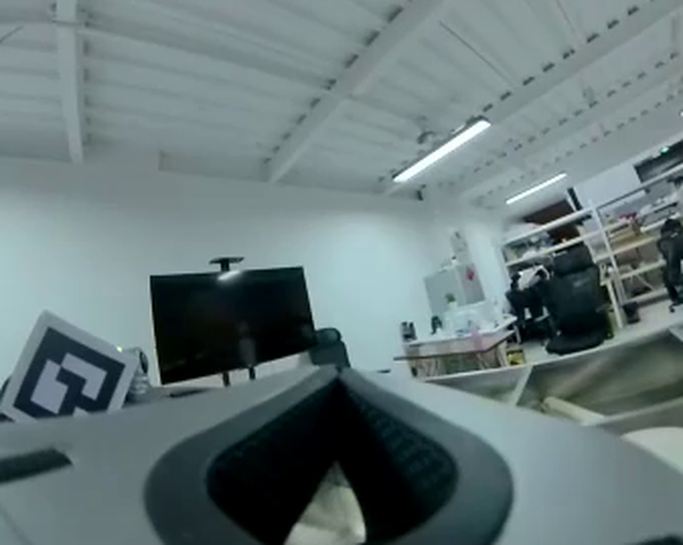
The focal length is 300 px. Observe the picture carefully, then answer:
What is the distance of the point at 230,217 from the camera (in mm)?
2850

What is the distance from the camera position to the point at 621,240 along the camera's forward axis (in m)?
4.007

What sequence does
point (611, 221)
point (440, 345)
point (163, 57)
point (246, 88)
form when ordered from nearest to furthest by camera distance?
point (163, 57), point (246, 88), point (440, 345), point (611, 221)

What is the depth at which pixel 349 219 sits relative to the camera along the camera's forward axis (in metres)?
3.619

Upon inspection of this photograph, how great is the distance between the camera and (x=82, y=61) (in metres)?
1.355

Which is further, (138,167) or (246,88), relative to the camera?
(138,167)

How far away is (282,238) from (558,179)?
4.656m

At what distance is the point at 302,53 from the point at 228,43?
525mm

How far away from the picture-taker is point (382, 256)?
374.6cm

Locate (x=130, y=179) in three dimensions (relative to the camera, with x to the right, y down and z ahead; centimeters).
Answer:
(-194.8, -78.5, 239.9)

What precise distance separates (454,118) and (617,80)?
2.325 meters

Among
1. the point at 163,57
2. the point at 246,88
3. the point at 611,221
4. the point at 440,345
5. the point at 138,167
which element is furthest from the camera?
the point at 611,221

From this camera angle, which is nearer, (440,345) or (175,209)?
(175,209)

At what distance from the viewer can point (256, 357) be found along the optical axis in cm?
227.3

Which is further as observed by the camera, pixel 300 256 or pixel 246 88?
pixel 300 256

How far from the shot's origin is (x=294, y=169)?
3363 mm

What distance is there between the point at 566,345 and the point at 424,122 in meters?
2.562

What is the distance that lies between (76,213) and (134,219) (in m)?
0.520

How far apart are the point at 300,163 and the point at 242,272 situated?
156.4 centimetres

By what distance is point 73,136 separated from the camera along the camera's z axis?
1820mm

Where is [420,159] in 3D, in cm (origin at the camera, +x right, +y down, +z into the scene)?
(77.7, -108.9, 277.5)

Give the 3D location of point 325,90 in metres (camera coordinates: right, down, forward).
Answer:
(-0.128, -1.367, 2.037)

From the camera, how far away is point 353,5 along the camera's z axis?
1.427m
